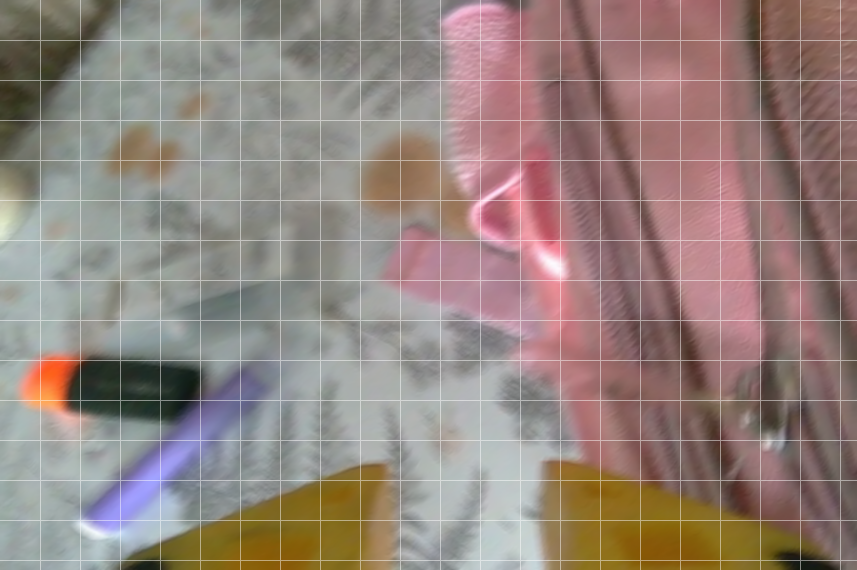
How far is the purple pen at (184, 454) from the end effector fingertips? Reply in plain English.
approx 7.4 inches
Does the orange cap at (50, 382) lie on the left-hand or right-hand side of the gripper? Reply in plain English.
Pretty sure it's left.
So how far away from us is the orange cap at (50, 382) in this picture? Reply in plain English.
Maybe 11.0 inches.
